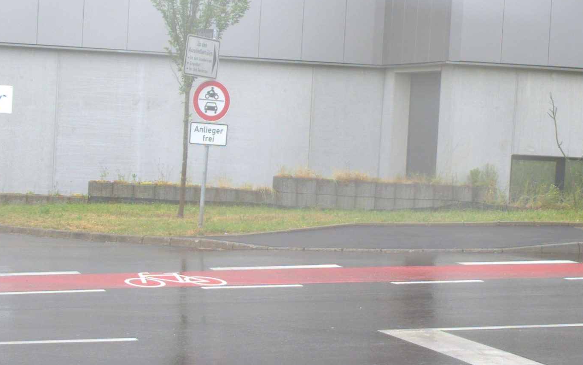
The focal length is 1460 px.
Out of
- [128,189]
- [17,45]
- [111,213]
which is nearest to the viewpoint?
[111,213]

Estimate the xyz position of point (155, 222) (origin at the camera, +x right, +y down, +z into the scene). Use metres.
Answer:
(-2.10, 0.60, 22.46)

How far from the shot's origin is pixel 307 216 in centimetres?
2457

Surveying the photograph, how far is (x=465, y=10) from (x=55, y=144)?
9832mm

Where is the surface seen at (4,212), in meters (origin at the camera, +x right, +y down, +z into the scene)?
(-4.78, 0.50, 24.33)

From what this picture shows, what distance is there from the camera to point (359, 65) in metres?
33.9

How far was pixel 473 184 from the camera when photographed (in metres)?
29.2

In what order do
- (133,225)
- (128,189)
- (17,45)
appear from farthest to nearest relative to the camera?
1. (17,45)
2. (128,189)
3. (133,225)

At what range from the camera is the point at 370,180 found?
28653mm

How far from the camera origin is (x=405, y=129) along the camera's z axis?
33.5 meters

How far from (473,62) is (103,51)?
8.69 meters

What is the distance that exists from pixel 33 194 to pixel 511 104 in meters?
9.68

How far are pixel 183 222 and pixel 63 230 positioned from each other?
6.38 ft

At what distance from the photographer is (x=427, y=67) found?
3182 centimetres

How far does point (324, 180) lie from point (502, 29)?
4706mm

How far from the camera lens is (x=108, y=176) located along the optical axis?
33.0 meters

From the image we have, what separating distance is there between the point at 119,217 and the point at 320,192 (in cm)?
555

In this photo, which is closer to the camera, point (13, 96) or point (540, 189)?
point (540, 189)

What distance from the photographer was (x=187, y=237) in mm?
20107

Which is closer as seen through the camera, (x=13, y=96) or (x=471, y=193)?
(x=471, y=193)

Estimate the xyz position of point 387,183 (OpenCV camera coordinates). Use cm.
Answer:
(188, 2, 2869)

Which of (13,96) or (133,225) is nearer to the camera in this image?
(133,225)

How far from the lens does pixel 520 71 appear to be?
96.8 ft
